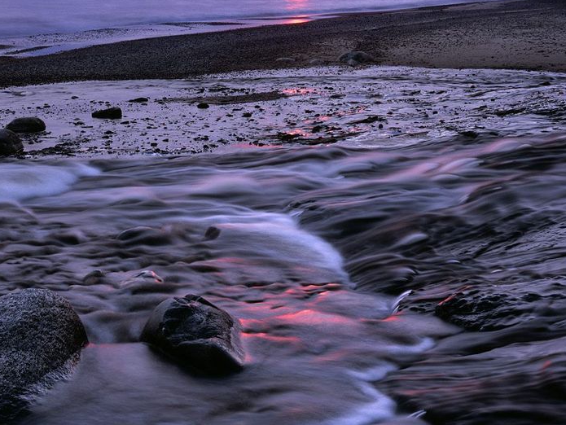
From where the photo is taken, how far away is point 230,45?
23252mm

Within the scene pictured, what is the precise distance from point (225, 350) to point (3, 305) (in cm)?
127

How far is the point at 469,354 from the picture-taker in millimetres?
4471

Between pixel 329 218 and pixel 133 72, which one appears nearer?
pixel 329 218

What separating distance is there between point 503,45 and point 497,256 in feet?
47.2

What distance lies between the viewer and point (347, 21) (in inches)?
1189

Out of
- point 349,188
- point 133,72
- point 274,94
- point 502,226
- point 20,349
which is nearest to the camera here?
point 20,349

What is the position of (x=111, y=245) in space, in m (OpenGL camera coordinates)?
(-1.45, -0.28, -6.72)

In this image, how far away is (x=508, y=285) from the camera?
17.2ft

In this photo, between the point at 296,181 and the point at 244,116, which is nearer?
the point at 296,181

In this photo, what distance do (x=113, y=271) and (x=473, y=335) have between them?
2.80 meters

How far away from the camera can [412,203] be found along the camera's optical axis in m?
7.35

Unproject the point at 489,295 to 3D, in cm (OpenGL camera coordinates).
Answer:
(131, -52, -511)

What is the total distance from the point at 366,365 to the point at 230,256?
215 cm

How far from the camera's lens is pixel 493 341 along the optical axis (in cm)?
457

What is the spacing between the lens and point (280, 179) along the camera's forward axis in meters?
8.67

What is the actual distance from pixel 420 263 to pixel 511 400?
2191 millimetres

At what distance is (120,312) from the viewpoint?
5305 millimetres

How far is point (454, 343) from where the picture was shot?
465 cm

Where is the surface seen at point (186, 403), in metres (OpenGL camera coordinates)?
(-0.50, -0.99, -4.18)

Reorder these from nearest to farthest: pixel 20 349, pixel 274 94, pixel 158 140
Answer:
1. pixel 20 349
2. pixel 158 140
3. pixel 274 94

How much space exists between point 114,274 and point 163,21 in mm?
31607

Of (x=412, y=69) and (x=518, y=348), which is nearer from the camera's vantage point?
(x=518, y=348)
